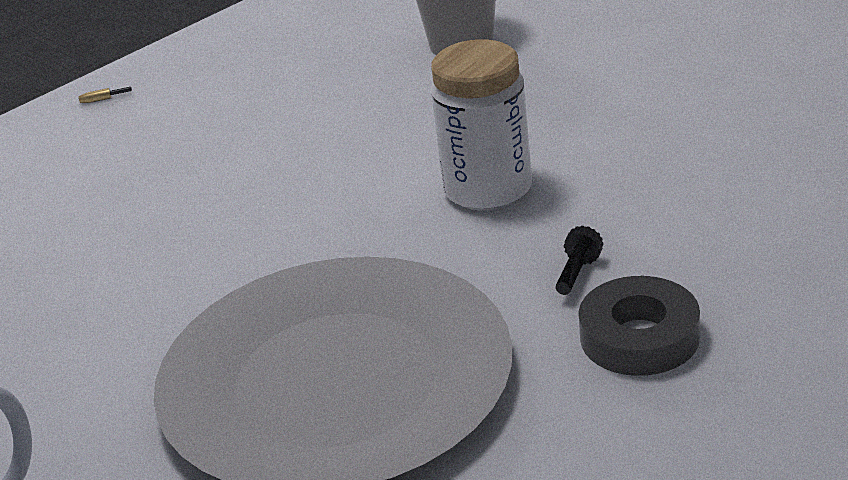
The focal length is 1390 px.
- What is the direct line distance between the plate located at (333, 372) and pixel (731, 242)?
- approximately 27.2 cm
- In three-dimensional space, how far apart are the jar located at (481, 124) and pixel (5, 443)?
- approximately 35.7 cm
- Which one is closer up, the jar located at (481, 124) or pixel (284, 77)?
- the jar located at (481, 124)
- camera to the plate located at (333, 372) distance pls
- approximately 82.8 cm
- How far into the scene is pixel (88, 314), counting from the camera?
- approximately 91.2 cm
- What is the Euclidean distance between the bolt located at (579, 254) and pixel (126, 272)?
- approximately 30.9 cm
